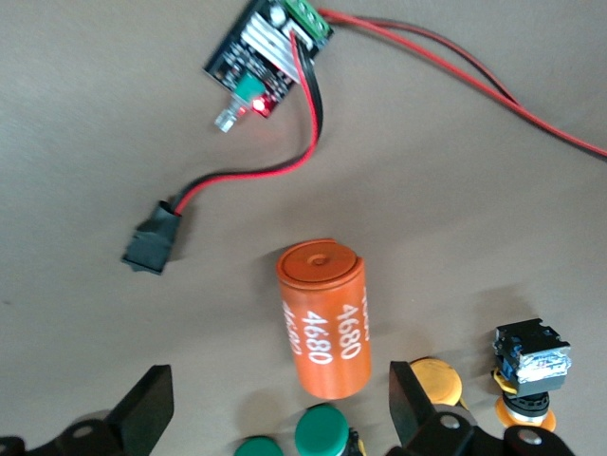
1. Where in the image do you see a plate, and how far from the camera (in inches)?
I don't see any plate in this image.
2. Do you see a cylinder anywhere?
Yes
